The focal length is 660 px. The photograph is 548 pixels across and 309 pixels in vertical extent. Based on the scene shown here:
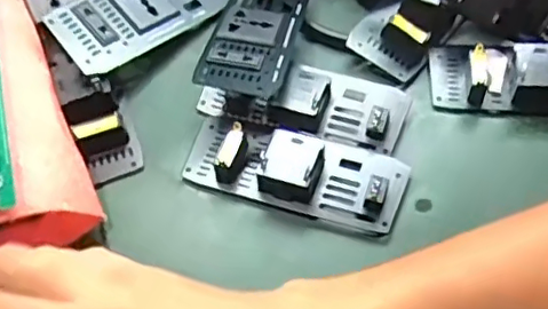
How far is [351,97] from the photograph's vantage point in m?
0.459

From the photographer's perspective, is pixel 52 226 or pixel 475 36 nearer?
pixel 52 226

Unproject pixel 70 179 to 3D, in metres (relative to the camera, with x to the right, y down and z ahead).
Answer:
(-0.123, 0.015, 0.407)

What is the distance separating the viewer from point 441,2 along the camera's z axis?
1.543 feet

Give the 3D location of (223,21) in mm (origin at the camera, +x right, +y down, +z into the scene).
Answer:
(-35, -92, 465)

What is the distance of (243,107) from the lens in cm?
46.2

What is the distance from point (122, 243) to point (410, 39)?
0.802 ft

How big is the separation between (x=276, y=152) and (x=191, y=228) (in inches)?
2.84

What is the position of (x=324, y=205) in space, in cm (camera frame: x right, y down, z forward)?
(3.2, 3.2, 41.8)

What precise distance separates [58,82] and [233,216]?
15.0 centimetres

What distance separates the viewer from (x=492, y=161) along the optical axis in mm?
436

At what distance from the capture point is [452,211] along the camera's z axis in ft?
1.350

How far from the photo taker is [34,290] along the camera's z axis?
263 millimetres

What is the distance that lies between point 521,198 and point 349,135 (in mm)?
118

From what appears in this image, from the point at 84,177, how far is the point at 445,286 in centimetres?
23.5

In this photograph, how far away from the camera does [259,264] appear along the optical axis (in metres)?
0.412

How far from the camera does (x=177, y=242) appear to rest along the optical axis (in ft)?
1.377

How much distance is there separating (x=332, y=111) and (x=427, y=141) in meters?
0.067

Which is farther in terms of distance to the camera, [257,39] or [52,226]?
[257,39]

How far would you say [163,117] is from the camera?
1.541 ft

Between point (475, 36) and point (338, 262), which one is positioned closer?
point (338, 262)
